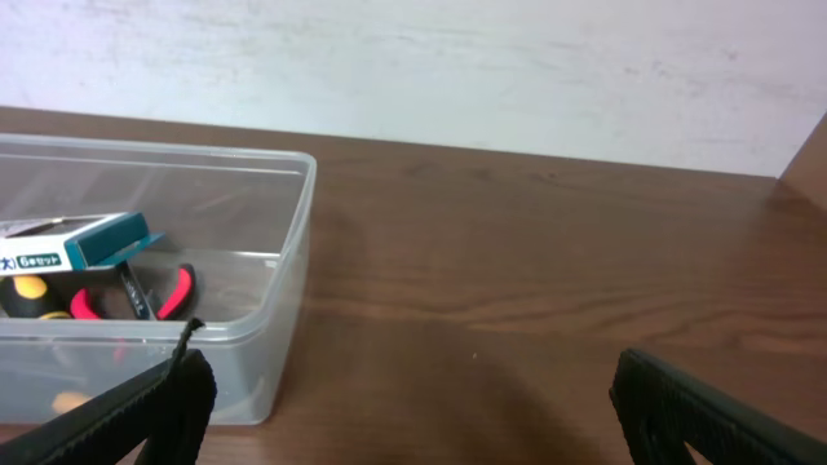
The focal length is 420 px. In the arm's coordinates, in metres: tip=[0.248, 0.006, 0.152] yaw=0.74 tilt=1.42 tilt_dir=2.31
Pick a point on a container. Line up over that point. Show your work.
Container: at (225, 198)
Where the gripper would land: below the picture
Gap right in the picture ≈ -0.150 m
Gap up in the picture ≈ 0.243 m
Picture right, in the arm's axes = (cos(yaw), sin(yaw)) = (cos(0.74), sin(0.74)) = (0.738, 0.674)
Picture up, in the arm's axes = (-sin(yaw), cos(yaw)) = (-0.674, 0.738)
Move = gap right * picture right + gap up * picture up = -0.150 * (0.738, 0.674) + 0.243 * (-0.674, 0.738) = (-0.274, 0.078) m
Goal = tip + move = (0.248, 0.006) + (-0.274, 0.078) = (-0.026, 0.084) m
Length of the move = sqrt((-0.274)^2 + 0.078^2) = 0.285 m
Lined up before the move (within 0.02 m)? 0.285 >= 0.02, so no
